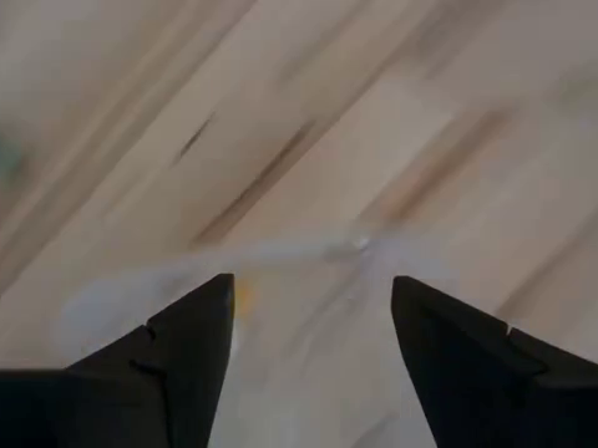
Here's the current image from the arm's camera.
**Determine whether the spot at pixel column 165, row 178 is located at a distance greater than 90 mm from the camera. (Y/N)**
Y

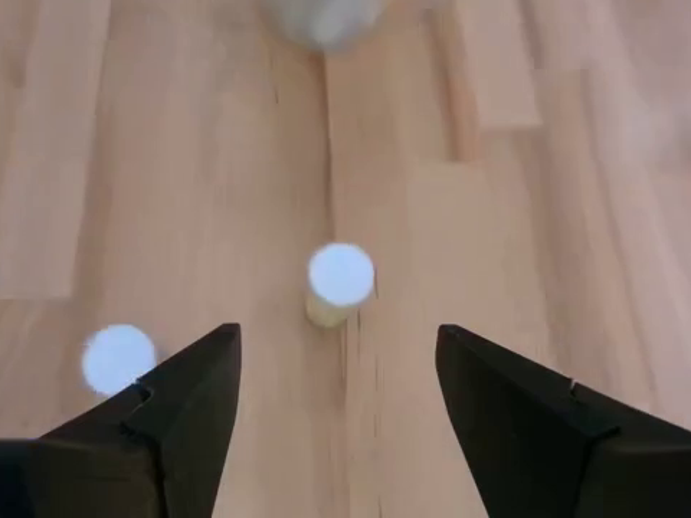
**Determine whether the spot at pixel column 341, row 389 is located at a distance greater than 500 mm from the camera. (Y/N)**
N

